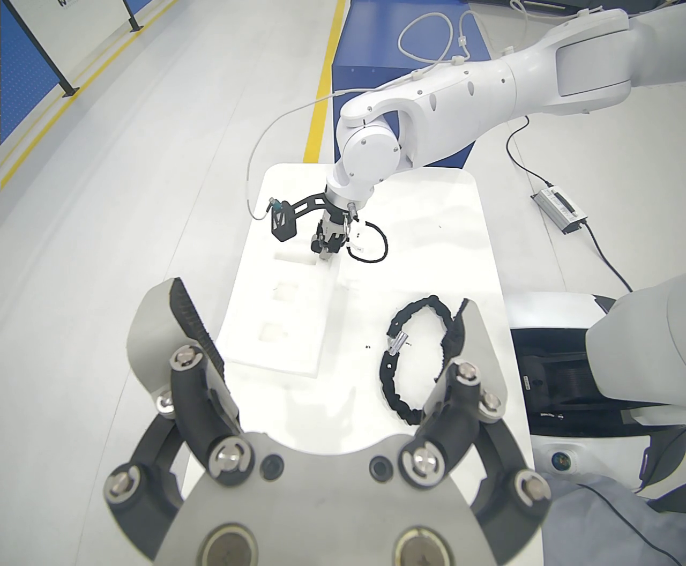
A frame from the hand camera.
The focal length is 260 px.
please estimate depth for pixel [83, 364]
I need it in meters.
1.13 m from the camera.
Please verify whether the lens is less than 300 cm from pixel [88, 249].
Yes
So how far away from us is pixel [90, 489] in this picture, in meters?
0.92 m, roughly.
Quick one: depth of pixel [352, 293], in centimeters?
57 cm or so.
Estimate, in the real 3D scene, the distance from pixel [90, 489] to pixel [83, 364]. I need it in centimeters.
Roughly 53 cm in a straight line.
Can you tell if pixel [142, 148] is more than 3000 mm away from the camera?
No
